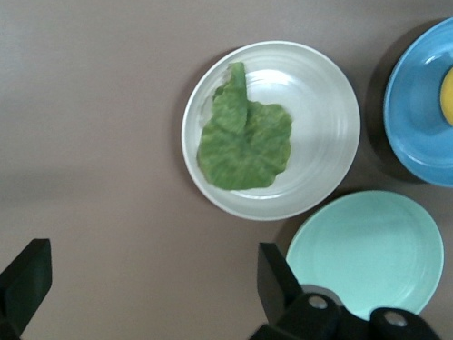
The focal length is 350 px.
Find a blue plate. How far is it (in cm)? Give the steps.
Position in the image: (427, 145)
Opposite edges: (424, 33), (424, 180)
Apparent size = 180 - 33 = 147 px
Actual size ≈ 16.6 cm
Depth = focal length × actual size / apparent size = 350 × 16.6 / 147 = 39.5 cm
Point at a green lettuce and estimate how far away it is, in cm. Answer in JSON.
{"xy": [243, 148], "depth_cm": 39.0}
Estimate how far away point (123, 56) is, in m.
0.38
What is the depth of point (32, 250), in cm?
13.7
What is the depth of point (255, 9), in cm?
38.1
